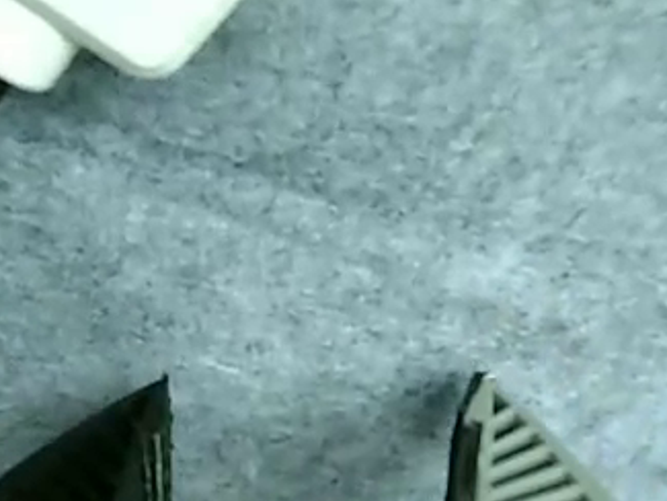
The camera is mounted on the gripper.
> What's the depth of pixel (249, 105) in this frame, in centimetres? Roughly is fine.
Depth: 11cm.
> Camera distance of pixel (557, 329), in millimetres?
It's about 133mm away.
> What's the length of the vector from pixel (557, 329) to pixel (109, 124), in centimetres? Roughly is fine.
Somewhere around 7cm.
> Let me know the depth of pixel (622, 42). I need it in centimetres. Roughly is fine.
Looks like 11cm.
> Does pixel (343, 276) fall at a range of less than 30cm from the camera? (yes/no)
yes
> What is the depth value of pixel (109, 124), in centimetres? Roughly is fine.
The depth is 11cm.
